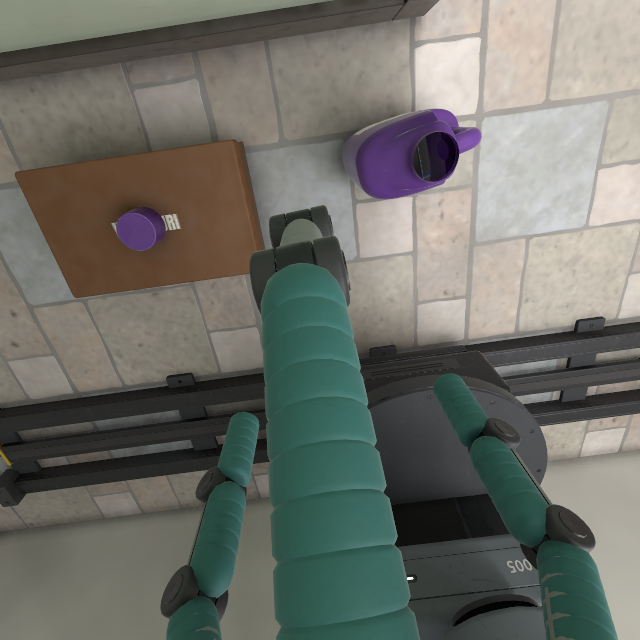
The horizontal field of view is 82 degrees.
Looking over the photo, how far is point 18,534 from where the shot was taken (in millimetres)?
1032

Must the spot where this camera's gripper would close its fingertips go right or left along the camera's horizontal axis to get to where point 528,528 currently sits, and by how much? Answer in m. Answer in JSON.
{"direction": "right", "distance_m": 0.060}

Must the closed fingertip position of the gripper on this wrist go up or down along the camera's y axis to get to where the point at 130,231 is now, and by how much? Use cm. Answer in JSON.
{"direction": "up", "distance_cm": 14.7}

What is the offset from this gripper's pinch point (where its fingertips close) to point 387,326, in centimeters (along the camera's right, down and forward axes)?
(14.1, -0.5, 62.2)

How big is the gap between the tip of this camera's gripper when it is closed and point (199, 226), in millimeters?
466

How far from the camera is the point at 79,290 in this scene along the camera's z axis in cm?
60.4

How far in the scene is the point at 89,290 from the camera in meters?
0.60

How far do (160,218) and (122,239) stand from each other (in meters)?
0.06

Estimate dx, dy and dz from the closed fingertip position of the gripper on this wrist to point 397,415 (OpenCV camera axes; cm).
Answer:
(11.8, 13.5, 41.2)

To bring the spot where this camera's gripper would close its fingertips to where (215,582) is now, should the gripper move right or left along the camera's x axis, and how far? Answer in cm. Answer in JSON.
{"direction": "left", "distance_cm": 4.2}

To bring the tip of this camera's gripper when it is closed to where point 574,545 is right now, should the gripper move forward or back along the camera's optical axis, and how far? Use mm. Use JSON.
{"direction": "back", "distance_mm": 65}

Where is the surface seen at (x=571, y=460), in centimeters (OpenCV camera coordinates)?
(69.6, 38.9, 100.7)

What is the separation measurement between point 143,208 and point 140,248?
60 millimetres

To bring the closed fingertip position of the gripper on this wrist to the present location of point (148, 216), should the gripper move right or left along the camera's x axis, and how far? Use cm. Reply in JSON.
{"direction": "left", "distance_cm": 25.3}

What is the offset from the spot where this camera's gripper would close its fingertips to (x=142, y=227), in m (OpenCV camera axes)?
(-0.262, -0.152, 0.348)

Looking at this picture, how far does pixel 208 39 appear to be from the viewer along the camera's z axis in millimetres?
503

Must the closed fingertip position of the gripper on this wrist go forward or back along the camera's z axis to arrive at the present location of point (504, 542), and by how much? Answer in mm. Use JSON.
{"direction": "forward", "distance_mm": 237}

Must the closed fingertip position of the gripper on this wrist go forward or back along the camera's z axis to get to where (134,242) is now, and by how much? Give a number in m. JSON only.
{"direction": "forward", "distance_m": 0.358}

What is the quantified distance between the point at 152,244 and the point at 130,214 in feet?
0.16

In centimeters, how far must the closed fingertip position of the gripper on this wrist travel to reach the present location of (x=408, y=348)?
68.1
